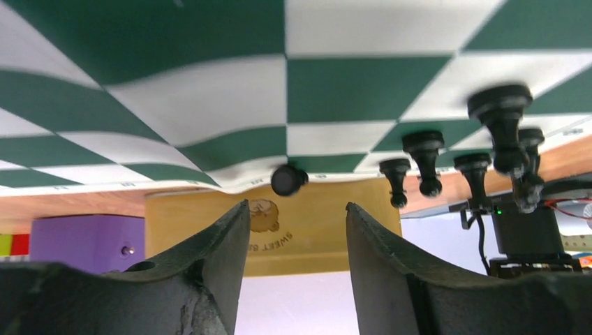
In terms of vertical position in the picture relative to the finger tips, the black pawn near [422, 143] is further up.
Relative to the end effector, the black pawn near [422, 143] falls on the right.
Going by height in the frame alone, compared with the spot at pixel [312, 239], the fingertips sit higher.
